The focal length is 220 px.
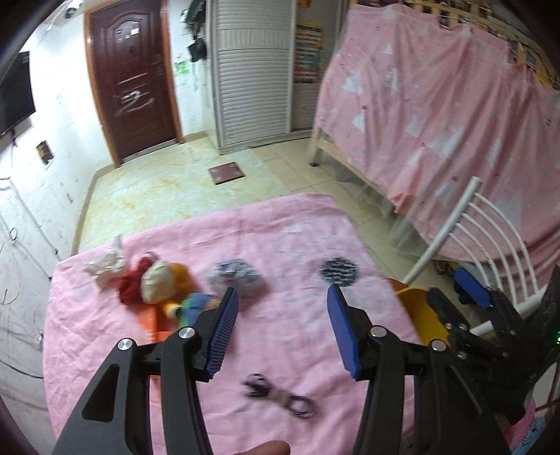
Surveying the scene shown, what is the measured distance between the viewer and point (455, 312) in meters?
0.124

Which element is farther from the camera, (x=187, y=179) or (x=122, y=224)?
(x=187, y=179)

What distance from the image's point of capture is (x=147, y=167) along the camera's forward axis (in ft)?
5.940

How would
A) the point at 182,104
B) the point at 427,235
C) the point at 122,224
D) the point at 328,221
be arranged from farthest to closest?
the point at 182,104
the point at 122,224
the point at 427,235
the point at 328,221

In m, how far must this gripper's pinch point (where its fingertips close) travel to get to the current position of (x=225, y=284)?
0.125

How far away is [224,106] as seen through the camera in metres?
1.576

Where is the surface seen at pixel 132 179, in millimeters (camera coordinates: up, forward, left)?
(577, 1683, 1461)

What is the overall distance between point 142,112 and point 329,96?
190.9 cm

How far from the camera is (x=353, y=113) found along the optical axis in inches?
47.29

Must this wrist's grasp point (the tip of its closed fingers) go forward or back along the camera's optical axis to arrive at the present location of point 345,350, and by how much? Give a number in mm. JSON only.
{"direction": "back", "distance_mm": 52}

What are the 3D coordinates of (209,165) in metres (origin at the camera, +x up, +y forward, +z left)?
(0.666, 1.803, 0.652)

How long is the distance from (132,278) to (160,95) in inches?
94.98

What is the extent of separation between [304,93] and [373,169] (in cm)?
126.3

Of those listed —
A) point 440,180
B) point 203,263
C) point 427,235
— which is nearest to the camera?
point 203,263

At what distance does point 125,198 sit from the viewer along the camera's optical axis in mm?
1511

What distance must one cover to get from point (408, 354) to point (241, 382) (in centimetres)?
19.0

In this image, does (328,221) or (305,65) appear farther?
(305,65)

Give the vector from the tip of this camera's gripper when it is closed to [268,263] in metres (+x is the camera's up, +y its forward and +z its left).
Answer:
(0.001, 0.158, 0.017)

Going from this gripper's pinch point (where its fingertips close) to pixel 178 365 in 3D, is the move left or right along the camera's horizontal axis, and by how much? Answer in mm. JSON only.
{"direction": "left", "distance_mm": 34}

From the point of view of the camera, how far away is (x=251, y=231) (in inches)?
12.60

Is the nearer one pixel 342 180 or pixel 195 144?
pixel 342 180

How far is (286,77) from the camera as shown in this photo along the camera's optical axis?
5.255ft

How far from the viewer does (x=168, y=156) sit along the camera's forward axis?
193.6 cm

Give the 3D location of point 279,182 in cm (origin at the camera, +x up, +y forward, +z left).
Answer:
(43.8, 165.5, 1.5)

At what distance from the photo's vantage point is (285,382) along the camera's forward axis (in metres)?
0.193

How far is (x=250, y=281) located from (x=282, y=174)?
1.583m

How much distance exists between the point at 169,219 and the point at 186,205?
6.96 inches
